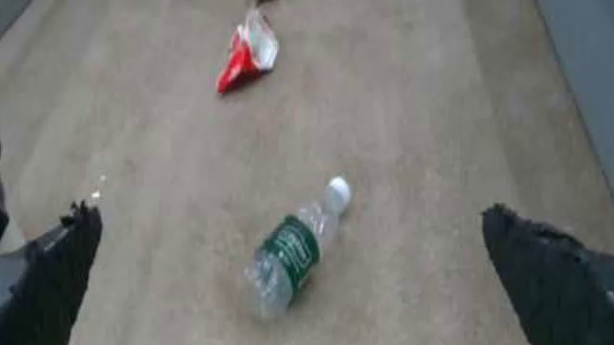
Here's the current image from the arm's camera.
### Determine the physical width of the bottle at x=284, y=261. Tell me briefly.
Roughly 2.3 inches.

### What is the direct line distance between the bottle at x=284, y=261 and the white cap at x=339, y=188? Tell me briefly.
It comes to 5.0 inches.

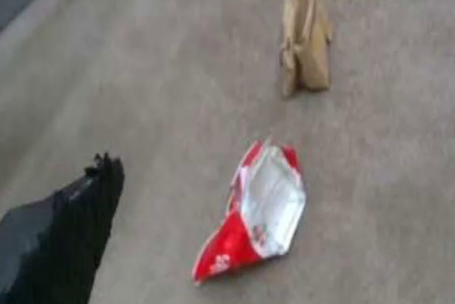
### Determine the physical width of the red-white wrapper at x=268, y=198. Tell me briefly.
Roughly 3.0 inches.

